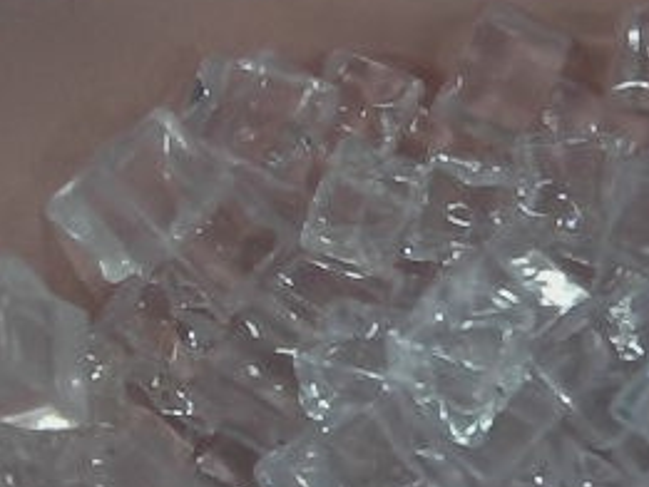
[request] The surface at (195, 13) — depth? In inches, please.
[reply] 9.3 in
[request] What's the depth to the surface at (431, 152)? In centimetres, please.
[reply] 24.4 cm
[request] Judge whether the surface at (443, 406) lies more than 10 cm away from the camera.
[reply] Yes
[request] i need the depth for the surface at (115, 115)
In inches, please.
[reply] 9.1 in
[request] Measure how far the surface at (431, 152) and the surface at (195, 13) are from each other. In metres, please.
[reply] 0.056 m
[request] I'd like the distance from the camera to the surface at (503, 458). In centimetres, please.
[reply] 17.6 cm
